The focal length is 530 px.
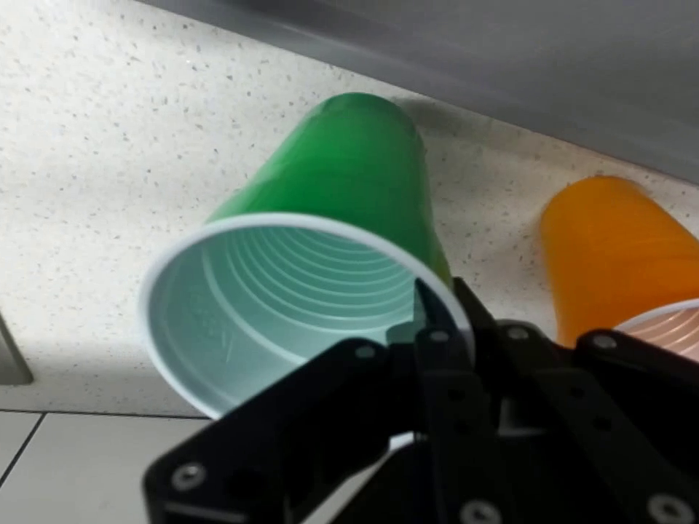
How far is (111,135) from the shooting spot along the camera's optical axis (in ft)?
0.939

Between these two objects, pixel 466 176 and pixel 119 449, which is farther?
pixel 119 449

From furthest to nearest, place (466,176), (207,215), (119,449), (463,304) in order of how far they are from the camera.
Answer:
(119,449) → (207,215) → (466,176) → (463,304)

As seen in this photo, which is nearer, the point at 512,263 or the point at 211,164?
the point at 211,164

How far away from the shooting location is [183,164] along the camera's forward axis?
294 mm

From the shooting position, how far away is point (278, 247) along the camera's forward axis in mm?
205

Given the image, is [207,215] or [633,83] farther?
[207,215]

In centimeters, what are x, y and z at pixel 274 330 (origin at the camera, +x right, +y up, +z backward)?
(-2.7, -2.5, -19.0)

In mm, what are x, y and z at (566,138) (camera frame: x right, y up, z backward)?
(103, 58, -251)

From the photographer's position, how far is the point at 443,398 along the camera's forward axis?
3.68 inches

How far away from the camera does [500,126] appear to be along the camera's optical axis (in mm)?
267

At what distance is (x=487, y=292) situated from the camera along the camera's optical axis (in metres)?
0.334

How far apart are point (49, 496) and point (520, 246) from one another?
0.375 meters

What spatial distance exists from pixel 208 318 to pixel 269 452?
0.296ft

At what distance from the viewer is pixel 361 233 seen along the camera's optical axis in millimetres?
118

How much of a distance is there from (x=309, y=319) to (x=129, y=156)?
164 mm

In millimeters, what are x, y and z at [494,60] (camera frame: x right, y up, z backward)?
(66, 93, -244)

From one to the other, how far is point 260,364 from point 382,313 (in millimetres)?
50

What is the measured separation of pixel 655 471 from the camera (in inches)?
2.99

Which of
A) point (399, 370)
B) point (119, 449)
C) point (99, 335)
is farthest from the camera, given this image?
point (119, 449)

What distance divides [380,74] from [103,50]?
0.136 metres

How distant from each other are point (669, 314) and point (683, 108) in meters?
0.124

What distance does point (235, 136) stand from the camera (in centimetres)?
28.1
